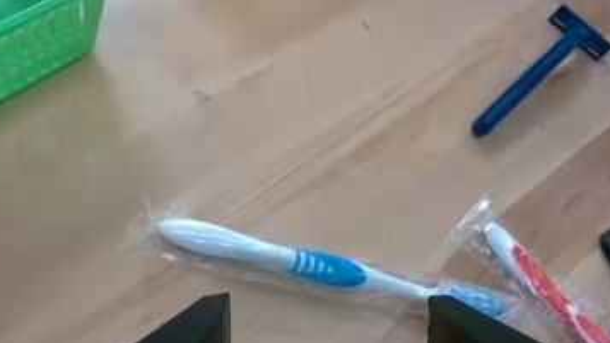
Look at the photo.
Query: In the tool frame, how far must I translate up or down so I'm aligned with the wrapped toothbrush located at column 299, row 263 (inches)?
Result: Move 1.7 inches down.
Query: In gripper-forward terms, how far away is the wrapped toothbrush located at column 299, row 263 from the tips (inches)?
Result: Estimated 5.0 inches.
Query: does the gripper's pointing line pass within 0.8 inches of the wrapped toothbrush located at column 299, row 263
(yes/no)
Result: no
